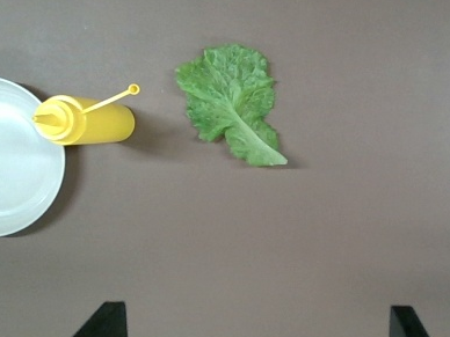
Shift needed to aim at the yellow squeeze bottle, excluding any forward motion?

In the wrist camera view, aligning the jaws with the yellow squeeze bottle takes a move of 8 inches left and 2 inches up.

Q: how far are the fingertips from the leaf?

Distance from the claw tips to the leaf is estimated at 16 inches.

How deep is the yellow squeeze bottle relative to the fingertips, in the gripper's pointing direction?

Along the tool axis, the yellow squeeze bottle sits beyond the tool tip by 10 inches.

